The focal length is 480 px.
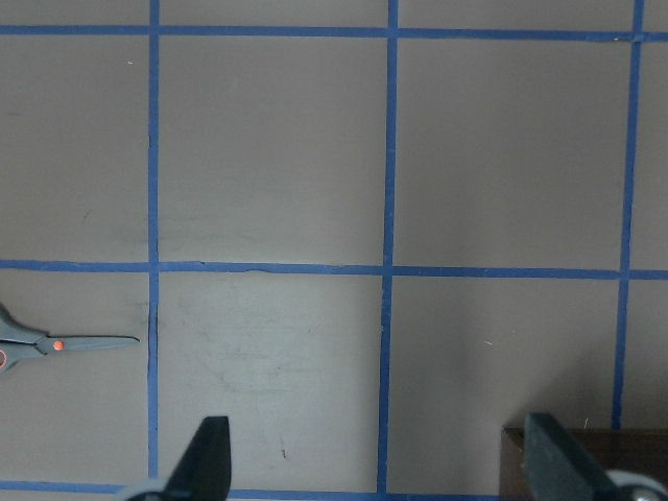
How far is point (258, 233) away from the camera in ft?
1.632

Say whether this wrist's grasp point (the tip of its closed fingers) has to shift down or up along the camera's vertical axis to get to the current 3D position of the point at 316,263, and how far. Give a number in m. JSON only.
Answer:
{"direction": "up", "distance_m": 0.044}

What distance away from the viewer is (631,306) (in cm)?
49.2

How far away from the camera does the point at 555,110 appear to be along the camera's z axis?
1.596 ft

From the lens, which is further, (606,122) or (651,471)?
(606,122)

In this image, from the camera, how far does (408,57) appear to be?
0.487 m

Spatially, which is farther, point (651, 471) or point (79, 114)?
point (79, 114)

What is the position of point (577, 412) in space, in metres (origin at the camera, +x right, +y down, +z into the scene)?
(0.247, 0.168, 0.498)

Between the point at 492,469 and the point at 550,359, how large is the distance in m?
0.130

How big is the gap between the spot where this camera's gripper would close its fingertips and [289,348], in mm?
350

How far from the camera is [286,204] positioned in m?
0.496

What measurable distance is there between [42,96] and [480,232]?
1.547 ft

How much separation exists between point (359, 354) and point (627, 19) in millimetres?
433

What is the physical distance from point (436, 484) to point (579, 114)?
1.339 ft

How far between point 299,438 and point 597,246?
36.5 centimetres

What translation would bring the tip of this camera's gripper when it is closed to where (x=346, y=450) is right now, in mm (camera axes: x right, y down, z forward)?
(-4, 151, 344)

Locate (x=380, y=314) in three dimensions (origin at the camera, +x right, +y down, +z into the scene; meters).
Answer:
(0.043, 0.067, 0.498)

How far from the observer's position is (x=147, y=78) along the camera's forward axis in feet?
1.617

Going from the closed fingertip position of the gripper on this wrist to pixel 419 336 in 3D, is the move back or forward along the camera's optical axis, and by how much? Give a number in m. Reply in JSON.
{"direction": "forward", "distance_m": 0.338}

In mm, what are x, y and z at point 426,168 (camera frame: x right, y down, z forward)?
(89, -83, 492)

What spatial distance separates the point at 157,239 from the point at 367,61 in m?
0.283

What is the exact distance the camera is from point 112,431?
50.8cm

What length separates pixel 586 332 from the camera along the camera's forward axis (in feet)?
1.622

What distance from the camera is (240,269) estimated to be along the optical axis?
49.9cm
